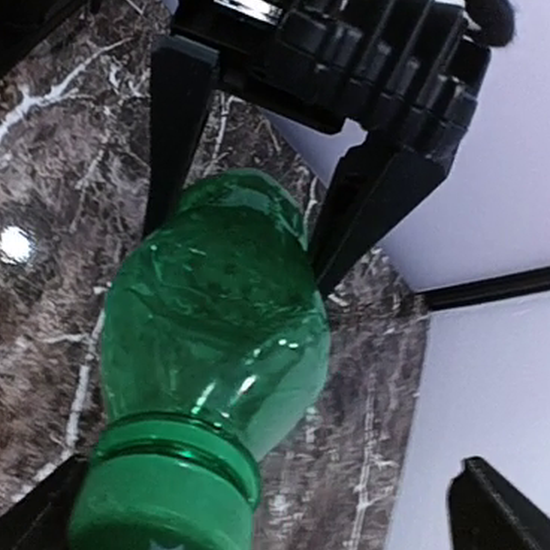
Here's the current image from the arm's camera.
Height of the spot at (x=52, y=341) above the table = 0 mm
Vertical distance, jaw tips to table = 304 mm
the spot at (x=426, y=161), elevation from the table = 316 mm
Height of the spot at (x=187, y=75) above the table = 275 mm
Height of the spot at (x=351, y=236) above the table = 288 mm
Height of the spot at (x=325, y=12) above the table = 313 mm
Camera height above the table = 374 mm
